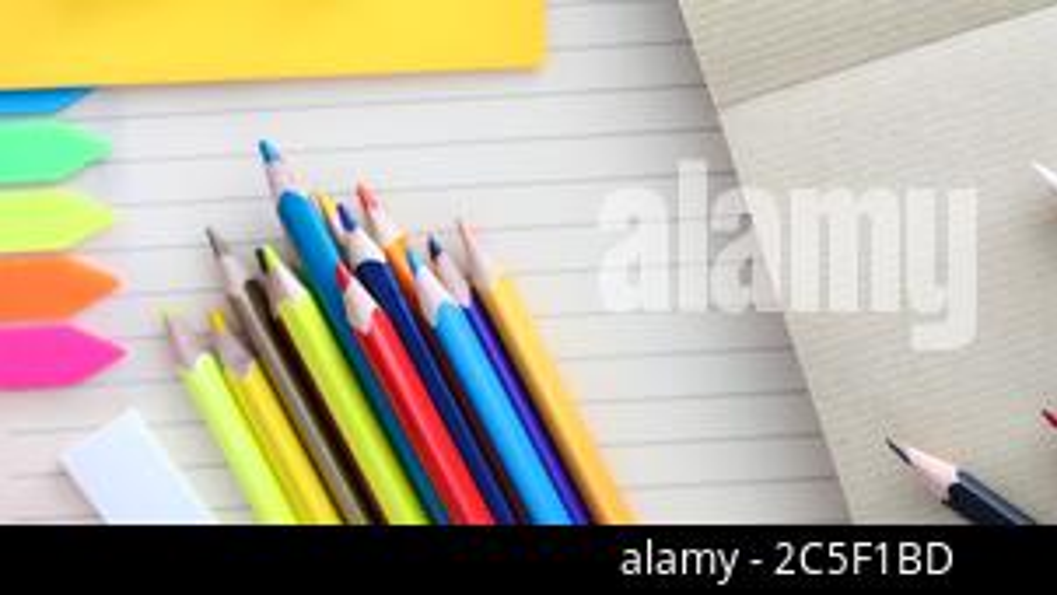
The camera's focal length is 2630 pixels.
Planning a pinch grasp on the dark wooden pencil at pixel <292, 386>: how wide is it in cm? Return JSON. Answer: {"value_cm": 0.6}
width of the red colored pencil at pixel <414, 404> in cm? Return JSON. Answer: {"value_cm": 0.7}
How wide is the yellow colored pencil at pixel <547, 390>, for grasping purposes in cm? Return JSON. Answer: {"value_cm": 0.6}
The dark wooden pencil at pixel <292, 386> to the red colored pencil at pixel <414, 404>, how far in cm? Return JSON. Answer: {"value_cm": 2.5}
